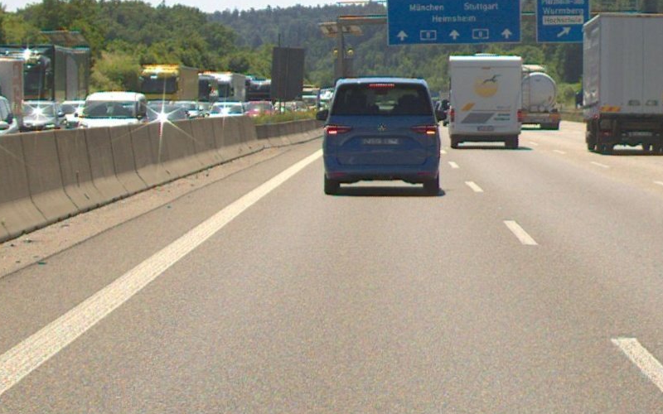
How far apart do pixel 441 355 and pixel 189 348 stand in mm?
1561

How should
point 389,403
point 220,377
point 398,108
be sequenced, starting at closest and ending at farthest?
point 389,403
point 220,377
point 398,108

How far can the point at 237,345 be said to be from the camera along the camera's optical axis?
17445 mm

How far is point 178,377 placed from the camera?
15400 mm

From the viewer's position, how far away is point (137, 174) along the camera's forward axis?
4429cm

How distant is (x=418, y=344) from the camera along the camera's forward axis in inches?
692

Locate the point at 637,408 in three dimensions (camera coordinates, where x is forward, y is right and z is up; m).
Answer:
(13.94, 1.50, -0.99)

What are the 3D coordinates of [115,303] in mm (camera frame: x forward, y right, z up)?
(20736, -1567, -695)

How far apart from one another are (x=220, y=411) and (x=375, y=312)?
20.5ft

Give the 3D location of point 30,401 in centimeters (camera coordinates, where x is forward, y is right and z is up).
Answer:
(1423, -150, -96)

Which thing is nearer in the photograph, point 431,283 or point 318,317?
point 318,317

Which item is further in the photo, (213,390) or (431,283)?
(431,283)

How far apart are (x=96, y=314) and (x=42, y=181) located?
1392cm

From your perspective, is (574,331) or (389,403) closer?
(389,403)

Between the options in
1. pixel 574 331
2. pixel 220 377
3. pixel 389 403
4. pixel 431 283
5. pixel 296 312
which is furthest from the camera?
pixel 431 283

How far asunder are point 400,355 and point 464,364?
0.70 m

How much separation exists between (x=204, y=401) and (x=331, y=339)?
361cm

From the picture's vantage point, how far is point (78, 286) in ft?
74.8

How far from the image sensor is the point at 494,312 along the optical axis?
65.9 feet

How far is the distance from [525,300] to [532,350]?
171 inches

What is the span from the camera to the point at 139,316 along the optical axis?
775 inches

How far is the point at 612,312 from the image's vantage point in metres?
20.0

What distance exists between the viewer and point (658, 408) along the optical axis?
1394cm
